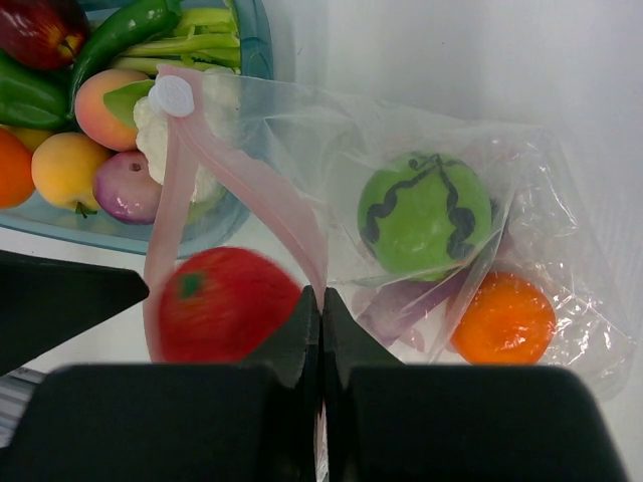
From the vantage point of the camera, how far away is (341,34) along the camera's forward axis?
0.344m

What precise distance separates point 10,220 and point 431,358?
43.6cm

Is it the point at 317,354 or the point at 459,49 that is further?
the point at 459,49

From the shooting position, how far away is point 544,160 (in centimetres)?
30.2

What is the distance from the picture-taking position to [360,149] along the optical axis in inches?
13.96

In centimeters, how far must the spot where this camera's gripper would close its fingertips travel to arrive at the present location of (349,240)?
21.9

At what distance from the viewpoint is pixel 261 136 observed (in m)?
0.355

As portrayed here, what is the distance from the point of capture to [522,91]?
30.2 centimetres

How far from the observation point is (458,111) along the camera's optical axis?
32.0cm

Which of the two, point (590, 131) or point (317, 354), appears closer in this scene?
point (317, 354)

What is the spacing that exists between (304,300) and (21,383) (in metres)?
0.622

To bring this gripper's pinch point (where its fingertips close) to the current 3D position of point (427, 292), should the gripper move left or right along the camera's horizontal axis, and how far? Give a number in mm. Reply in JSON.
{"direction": "right", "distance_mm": 84}

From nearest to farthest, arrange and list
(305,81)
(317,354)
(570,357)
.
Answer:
1. (317,354)
2. (570,357)
3. (305,81)

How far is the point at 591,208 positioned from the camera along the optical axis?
295mm

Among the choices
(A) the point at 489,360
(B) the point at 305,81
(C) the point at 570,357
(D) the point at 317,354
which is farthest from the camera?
(B) the point at 305,81

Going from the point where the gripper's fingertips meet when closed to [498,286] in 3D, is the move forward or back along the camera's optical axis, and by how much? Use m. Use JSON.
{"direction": "forward", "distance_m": 0.132}

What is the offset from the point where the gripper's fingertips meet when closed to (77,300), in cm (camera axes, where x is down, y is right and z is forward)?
(0.2, -9.6, 0.4)

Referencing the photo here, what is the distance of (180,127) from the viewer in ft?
0.504

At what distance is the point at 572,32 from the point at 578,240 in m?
0.154

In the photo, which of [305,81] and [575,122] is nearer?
[575,122]

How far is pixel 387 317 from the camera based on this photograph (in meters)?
0.345

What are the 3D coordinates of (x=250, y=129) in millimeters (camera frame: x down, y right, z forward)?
(-104, -67, 350)

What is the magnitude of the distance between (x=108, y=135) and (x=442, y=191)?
0.308 meters

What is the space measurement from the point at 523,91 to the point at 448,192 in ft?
0.386

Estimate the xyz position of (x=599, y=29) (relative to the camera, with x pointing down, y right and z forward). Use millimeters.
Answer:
(-156, 198, 282)

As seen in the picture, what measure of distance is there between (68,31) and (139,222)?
0.177 meters

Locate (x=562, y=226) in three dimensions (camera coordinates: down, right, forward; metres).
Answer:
(-0.015, 0.183, 0.301)
